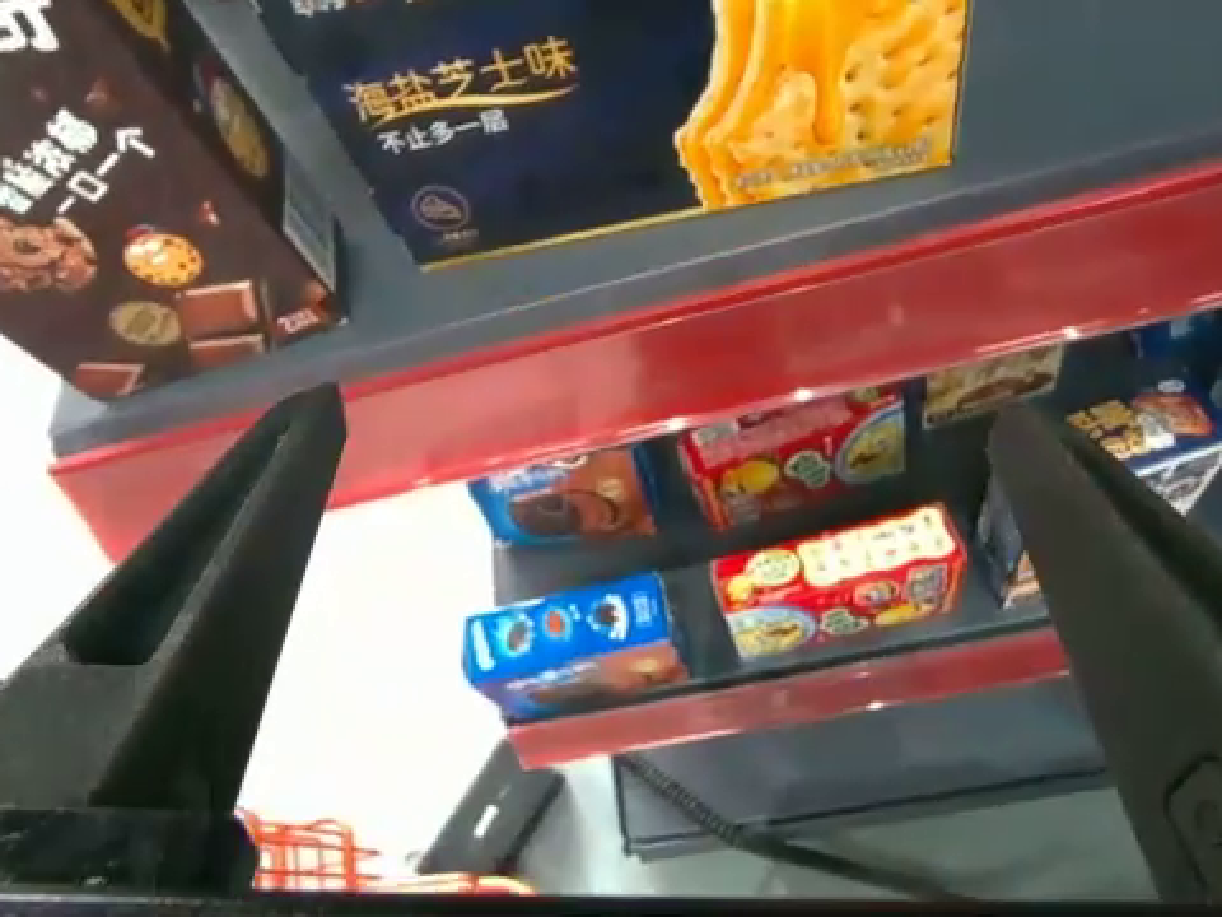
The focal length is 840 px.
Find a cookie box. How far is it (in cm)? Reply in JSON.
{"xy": [864, 576], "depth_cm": 49.2}
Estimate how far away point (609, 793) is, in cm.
94.8
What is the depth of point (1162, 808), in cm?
8.7
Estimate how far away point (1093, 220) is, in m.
0.214
